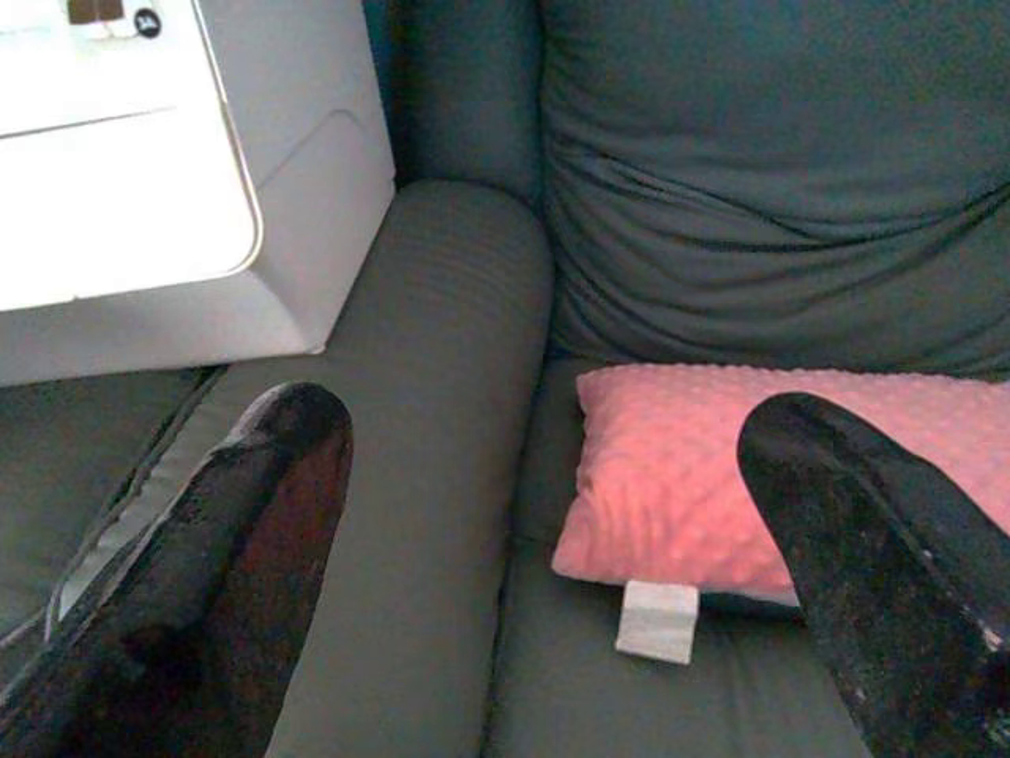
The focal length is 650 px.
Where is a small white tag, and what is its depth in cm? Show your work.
Pixel: (657, 619)
Opposite edges: (621, 615), (695, 627)
Apparent size = √((695 − 621)² + (627 − 615)²) = 75 px
Physical size ≈ 4.5 cm
Depth = focal length × physical size / apparent size = 650 × 4.5 / 75 = 39.0 cm
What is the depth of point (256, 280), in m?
0.372
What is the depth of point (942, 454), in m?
0.411
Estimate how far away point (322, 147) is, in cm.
43.2
